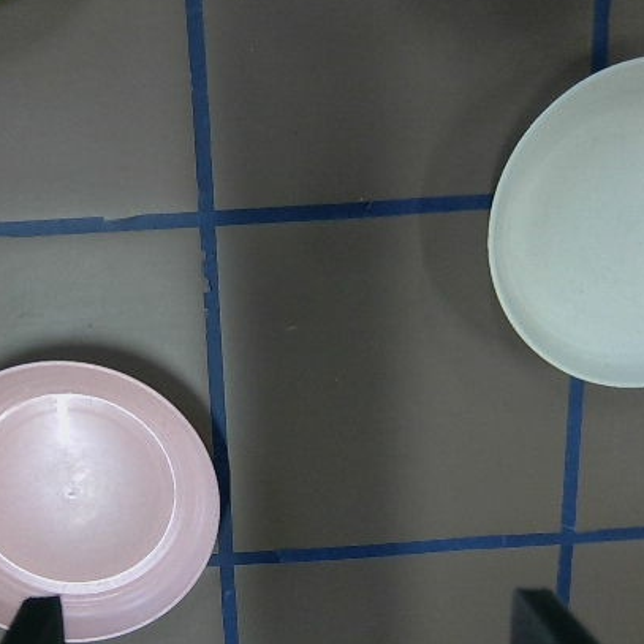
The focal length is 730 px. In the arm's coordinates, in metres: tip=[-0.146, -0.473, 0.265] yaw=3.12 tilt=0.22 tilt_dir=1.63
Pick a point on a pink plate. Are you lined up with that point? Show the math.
Pink plate: pixel (65, 481)
Where the gripper would land: (238, 291)
Gap right in the picture ≈ -0.109 m
Gap up in the picture ≈ -0.120 m
Picture right, in the arm's axes = (cos(yaw), sin(yaw)) = (cos(3.12), sin(3.12)) = (-1.000, 0.022)
Picture up, in the arm's axes = (-sin(yaw), cos(yaw)) = (-0.022, -1.000)
Move = gap right × picture right + gap up × picture up = -0.109 × (-1.000, 0.022) + (-0.120) × (-0.022, -1.000) = (0.112, 0.118) m
Target = tip + move = (-0.146, -0.473) + (0.112, 0.118) = (-0.034, -0.355) m
Distance to move = √(0.112² + 0.118²) = 0.163 m
Lined up (within 0.02 m)? 0.163 ≥ 0.02, so no
